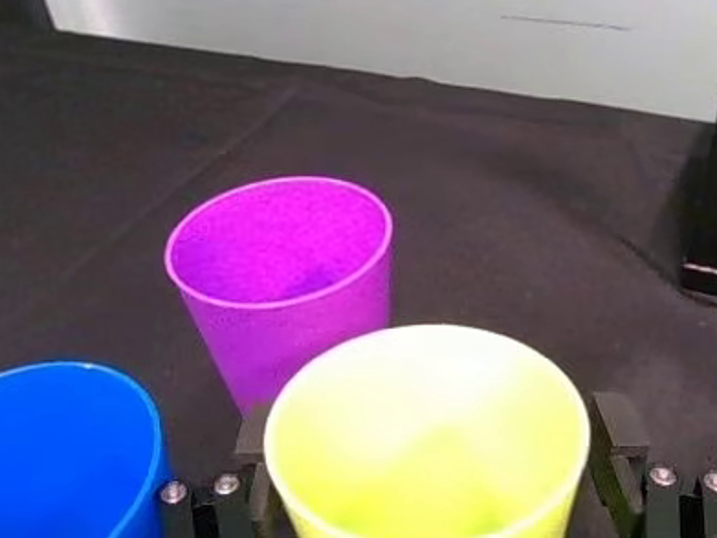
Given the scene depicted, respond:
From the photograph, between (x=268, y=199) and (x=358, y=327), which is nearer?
(x=358, y=327)

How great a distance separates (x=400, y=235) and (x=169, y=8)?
2.353ft

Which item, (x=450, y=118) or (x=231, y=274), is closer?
(x=231, y=274)

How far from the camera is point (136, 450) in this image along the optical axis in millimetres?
172

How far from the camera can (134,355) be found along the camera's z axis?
11.49 inches

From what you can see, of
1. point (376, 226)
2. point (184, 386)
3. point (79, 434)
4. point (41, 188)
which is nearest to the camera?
point (79, 434)

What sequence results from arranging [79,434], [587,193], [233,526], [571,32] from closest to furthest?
1. [233,526]
2. [79,434]
3. [587,193]
4. [571,32]

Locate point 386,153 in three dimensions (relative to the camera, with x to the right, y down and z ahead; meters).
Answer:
(0.016, -0.064, 0.403)

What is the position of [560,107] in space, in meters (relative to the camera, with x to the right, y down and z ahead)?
(0.119, -0.095, 0.423)

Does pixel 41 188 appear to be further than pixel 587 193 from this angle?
Yes

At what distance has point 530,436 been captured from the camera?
0.568ft

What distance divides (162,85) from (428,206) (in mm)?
253

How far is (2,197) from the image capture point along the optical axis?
0.407m

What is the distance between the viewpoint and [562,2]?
66.0cm

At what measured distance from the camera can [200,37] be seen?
3.056 feet

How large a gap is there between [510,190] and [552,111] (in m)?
0.090

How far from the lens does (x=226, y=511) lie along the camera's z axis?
154 mm

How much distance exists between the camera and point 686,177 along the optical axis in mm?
349

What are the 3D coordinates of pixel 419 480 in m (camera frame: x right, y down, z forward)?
(0.016, 0.055, 0.188)

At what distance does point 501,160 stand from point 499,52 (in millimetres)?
380

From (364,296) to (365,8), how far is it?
0.653 m

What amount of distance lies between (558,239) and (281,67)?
277 mm

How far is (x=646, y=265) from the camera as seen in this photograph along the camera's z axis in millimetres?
300
